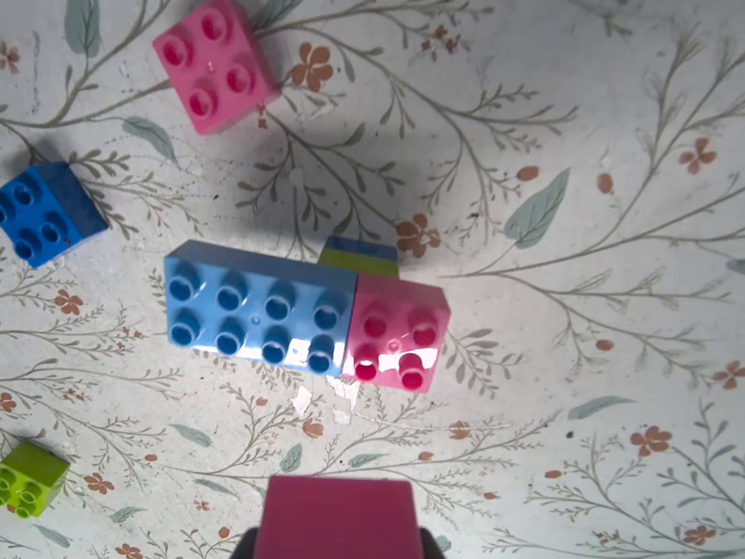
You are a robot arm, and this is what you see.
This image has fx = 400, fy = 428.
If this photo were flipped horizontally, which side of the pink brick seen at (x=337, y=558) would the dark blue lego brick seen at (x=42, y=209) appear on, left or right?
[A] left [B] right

[B]

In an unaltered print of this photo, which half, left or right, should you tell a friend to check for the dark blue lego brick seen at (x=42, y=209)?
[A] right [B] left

[B]

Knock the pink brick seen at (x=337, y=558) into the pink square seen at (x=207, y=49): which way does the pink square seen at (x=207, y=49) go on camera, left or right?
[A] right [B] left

[B]

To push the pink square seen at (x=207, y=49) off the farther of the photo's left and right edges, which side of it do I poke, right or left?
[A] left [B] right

[A]

